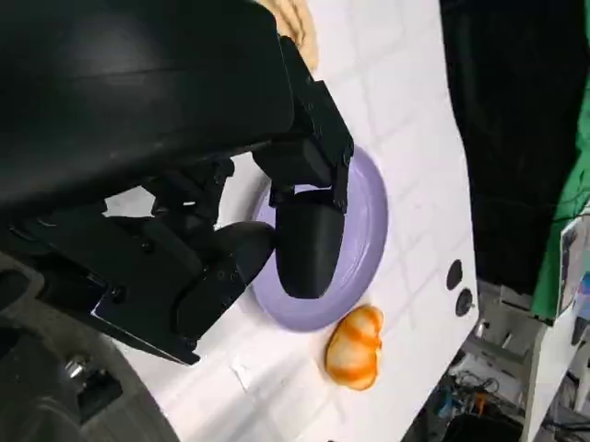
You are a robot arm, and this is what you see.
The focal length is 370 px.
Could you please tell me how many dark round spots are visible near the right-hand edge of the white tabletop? Two dark spots
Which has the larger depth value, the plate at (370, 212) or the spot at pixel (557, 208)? The spot at pixel (557, 208).
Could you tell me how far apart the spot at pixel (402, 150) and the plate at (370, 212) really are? 0.101 meters.
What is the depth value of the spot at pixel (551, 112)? 0.705 meters.
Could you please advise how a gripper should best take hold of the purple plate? Gently, by its rim
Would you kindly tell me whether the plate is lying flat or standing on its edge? The plate is lying flat on the table.
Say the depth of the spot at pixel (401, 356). 0.575 meters.
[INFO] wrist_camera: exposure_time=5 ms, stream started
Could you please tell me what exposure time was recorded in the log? 5 ms
